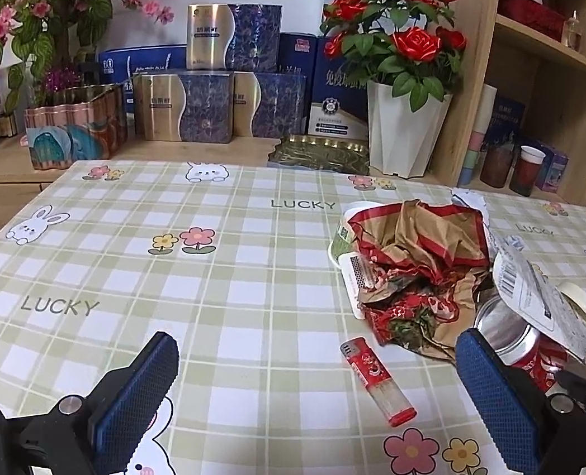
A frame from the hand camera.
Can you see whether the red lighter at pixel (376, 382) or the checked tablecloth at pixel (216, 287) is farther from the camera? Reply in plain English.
Between the red lighter at pixel (376, 382) and the checked tablecloth at pixel (216, 287), the greater distance from the camera belongs to the checked tablecloth.

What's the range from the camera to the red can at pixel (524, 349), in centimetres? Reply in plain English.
The distance from the camera to the red can at pixel (524, 349) is 18.8 centimeters.

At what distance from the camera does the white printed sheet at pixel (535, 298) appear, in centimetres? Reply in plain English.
Along the camera's viewing axis, the white printed sheet at pixel (535, 298) is 20.0 centimeters out.

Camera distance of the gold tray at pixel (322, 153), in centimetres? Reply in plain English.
The range from the camera to the gold tray at pixel (322, 153) is 74.9 centimeters.

